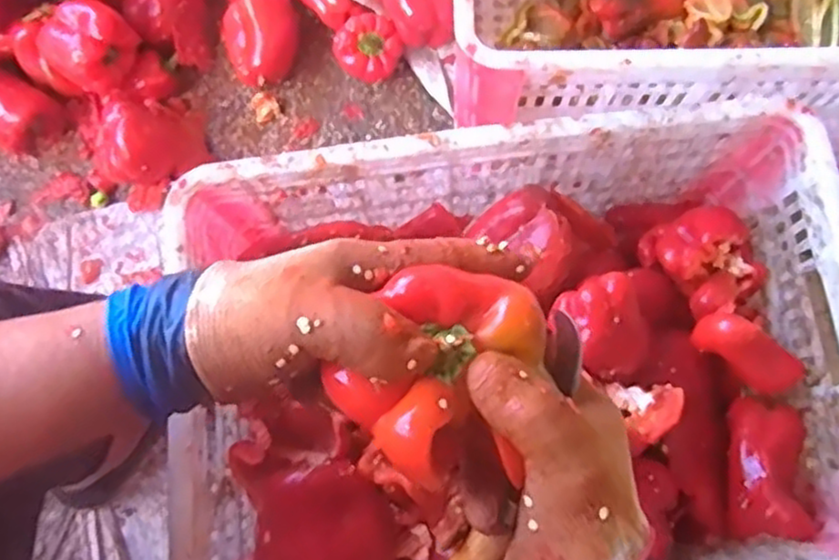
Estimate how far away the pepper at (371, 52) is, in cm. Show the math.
Edges: (367, 11), (367, 84)
True span ≈ 8.7 cm
Apparent span = 84 − 11 = 73 px
Focal length ≈ 720 px
Depth = focal length × true span / apparent span = 720 × 8.7 / 73 = 85.8 cm
